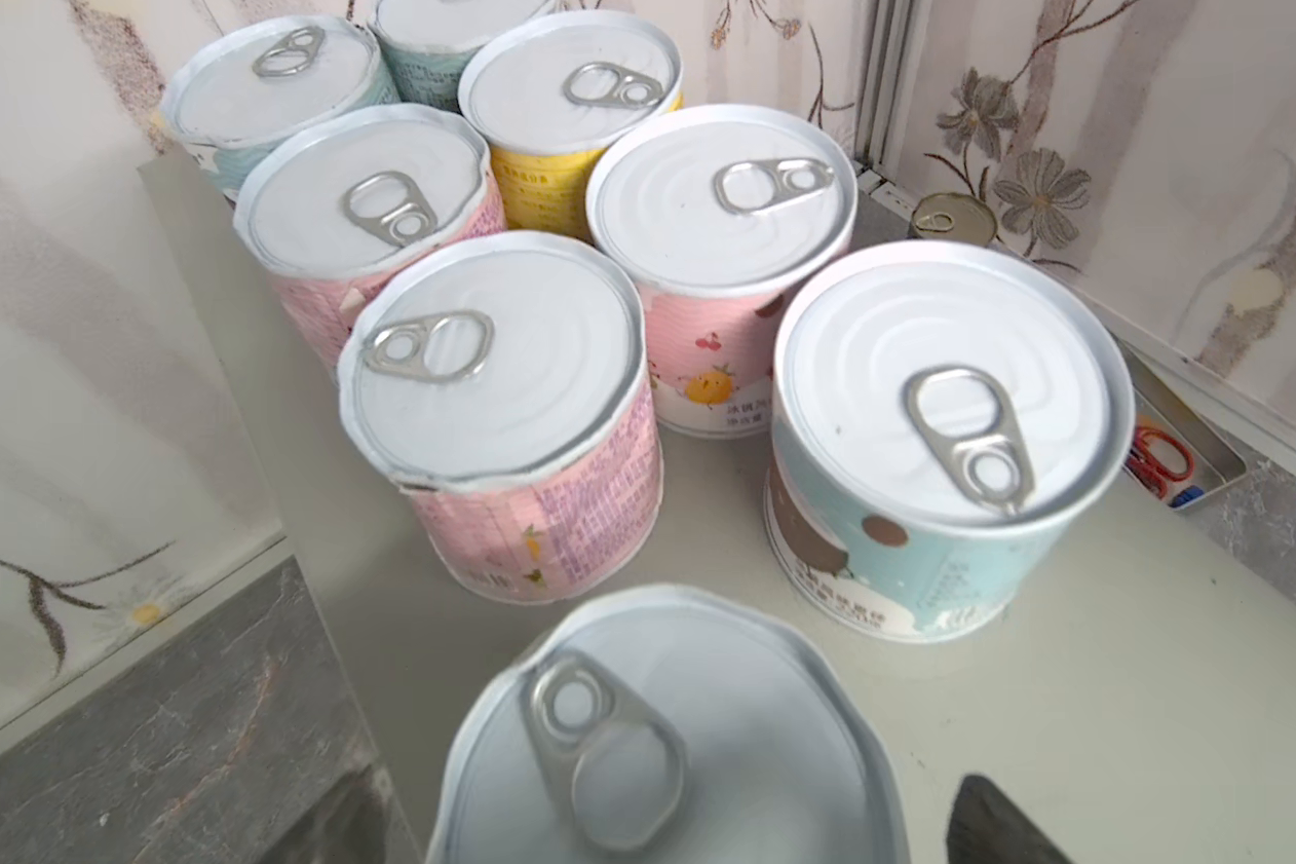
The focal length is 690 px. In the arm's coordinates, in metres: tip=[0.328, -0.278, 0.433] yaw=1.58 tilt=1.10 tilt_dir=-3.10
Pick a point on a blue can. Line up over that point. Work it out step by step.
Blue can: at (953, 396)
Where the gripper would land: (665, 822)
Error right in the image ≈ 0.064 m
Error up in the image ≈ 0.074 m
Image right, in the arm's axes = (cos(yaw), sin(yaw)) = (cos(1.58), sin(1.58)) = (-0.009, 1.000)
Image up, in the arm's axes = (-sin(yaw), cos(yaw)) = (-1.000, -0.009)
Move = error right × image right + error up × image up = 0.064 × (-0.009, 1.000) + 0.074 × (-1.000, -0.009) = (-0.075, 0.063) m
New position = tip + move = (0.328, -0.278) + (-0.075, 0.063) = (0.253, -0.215) m
Distance to move = √((-0.075)² + 0.063²) = 0.098 m
Lined up already (within 0.02 m)? 0.098 ≥ 0.02, so no
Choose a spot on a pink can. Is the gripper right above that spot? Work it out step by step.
Pink can: at (494, 378)
Where the gripper would land: (665, 822)
Error right in the image ≈ -0.039 m
Error up in the image ≈ 0.087 m
Image right, in the arm's axes = (cos(yaw), sin(yaw)) = (cos(1.58), sin(1.58)) = (-0.009, 1.000)
Image up, in the arm's axes = (-sin(yaw), cos(yaw)) = (-1.000, -0.009)
Move = error right × image right + error up × image up = -0.039 × (-0.009, 1.000) + 0.087 × (-1.000, -0.009) = (-0.087, -0.040) m
New position = tip + move = (0.328, -0.278) + (-0.087, -0.040) = (0.241, -0.318) m
Distance to move = √((-0.087)² + (-0.040)²) = 0.096 m
Lined up (within 0.02 m)? 0.096 ≥ 0.02, so no
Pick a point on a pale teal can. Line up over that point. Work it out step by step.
Pale teal can: at (296, 70)
Where the gripper would land: (665, 822)
Error right in the image ≈ -0.126 m
Error up in the image ≈ 0.218 m
Image right, in the arm's axes = (cos(yaw), sin(yaw)) = (cos(1.58), sin(1.58)) = (-0.009, 1.000)
Image up, in the arm's axes = (-sin(yaw), cos(yaw)) = (-1.000, -0.009)
Move = error right × image right + error up × image up = -0.126 × (-0.009, 1.000) + 0.218 × (-1.000, -0.009) = (-0.217, -0.128) m
New position = tip + move = (0.328, -0.278) + (-0.217, -0.128) = (0.111, -0.406) m
Distance to move = √((-0.217)² + (-0.128)²) = 0.252 m
Lined up already (within 0.02 m)? 0.252 ≥ 0.02, so no
